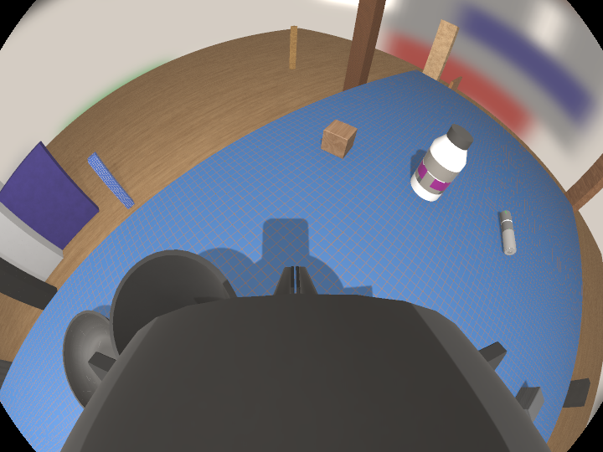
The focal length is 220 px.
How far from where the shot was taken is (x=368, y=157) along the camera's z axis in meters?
0.279

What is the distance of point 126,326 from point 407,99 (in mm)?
577

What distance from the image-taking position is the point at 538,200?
0.289 meters

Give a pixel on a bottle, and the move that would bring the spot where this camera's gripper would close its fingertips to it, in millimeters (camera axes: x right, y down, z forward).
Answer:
(441, 163), offset (159, -93, 84)

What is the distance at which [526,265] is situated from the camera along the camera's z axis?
0.208 meters

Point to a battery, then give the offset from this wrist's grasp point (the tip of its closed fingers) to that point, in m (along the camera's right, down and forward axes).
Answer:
[507,233], offset (0.305, -0.013, 0.100)

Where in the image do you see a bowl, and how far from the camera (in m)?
[94, 342], 0.131 m

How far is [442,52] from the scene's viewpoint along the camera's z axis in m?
1.205

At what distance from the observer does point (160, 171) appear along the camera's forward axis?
127.3 cm

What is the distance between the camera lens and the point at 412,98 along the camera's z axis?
40.5cm

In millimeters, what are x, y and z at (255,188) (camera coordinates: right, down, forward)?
(-53, -43, 242)

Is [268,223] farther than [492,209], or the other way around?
[492,209]

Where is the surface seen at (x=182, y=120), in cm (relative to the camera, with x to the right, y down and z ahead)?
(-105.2, -93.3, 157.3)

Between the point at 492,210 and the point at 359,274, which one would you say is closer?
the point at 359,274

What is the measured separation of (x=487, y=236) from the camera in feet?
0.752

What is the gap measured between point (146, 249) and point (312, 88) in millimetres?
2249

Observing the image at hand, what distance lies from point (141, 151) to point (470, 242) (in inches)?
79.96

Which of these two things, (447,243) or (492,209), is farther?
(492,209)

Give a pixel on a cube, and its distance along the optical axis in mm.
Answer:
(338,138), 250 mm

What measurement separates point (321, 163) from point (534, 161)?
75.2cm

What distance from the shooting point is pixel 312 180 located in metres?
0.252
